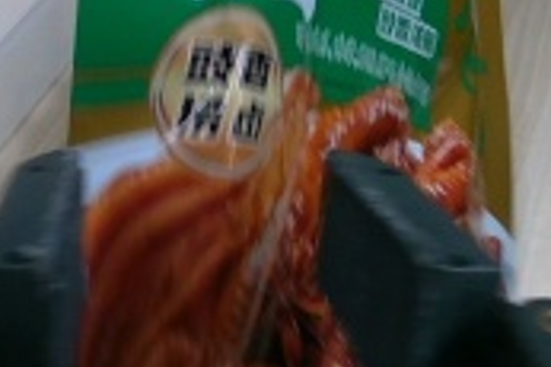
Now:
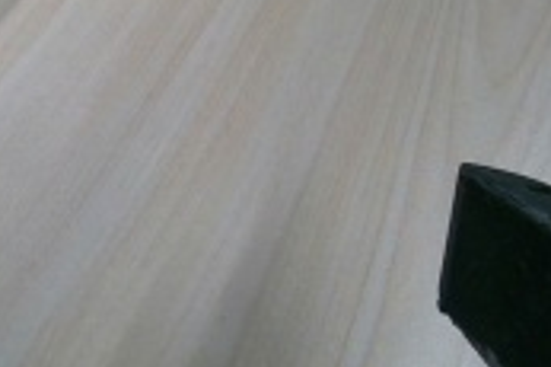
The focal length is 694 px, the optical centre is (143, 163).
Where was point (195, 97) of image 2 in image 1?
hidden
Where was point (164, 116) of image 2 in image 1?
hidden
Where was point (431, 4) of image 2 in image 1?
hidden
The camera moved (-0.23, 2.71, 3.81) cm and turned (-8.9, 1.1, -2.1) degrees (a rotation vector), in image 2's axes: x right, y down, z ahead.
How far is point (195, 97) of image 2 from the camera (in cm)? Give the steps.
Match in image 1: hidden, so can't triangulate
Estimated depth ≈ 18.4 cm
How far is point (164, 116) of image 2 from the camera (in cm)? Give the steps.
Match in image 1: hidden, so can't triangulate
Estimated depth ≈ 18.1 cm
